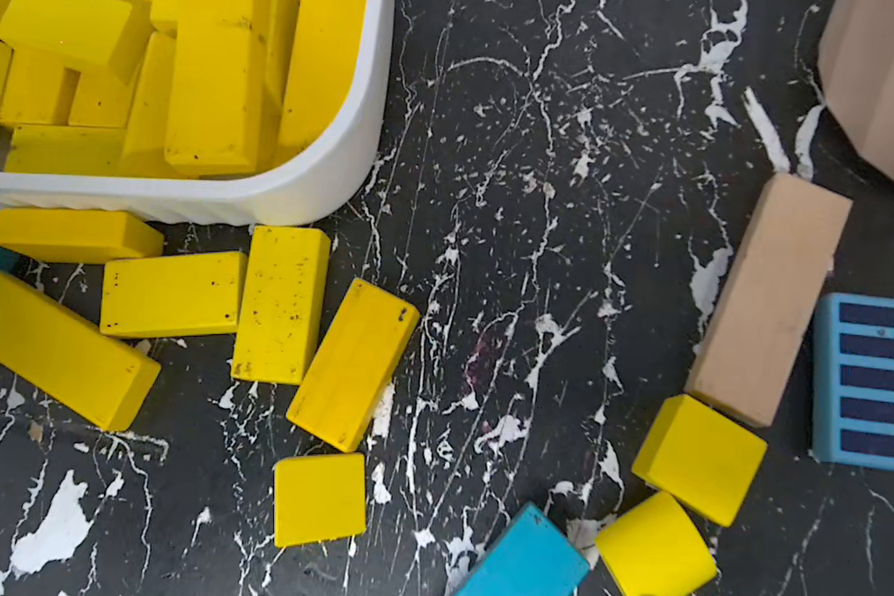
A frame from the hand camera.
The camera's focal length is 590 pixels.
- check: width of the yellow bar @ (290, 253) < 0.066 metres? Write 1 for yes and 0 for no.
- 1
